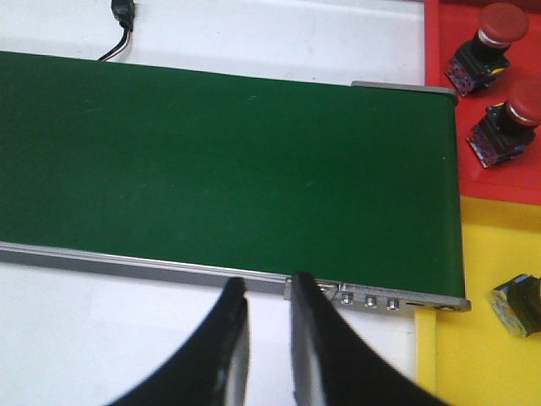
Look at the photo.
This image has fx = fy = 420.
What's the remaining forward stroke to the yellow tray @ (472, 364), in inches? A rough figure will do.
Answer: 6
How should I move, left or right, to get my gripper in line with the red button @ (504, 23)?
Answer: right
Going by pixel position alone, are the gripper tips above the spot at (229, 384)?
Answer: Yes.
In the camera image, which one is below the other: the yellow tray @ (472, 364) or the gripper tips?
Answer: The yellow tray @ (472, 364).
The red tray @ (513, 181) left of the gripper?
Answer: No.
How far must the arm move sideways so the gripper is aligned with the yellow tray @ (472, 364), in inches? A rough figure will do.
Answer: right by 6
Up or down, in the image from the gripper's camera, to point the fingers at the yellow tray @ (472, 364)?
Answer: down
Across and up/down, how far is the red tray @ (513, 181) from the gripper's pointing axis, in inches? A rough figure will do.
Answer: right by 8; down by 2
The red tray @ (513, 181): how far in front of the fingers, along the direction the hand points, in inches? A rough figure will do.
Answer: 9
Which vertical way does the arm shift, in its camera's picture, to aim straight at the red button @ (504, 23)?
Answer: up
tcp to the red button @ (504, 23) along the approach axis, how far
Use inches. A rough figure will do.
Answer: 10
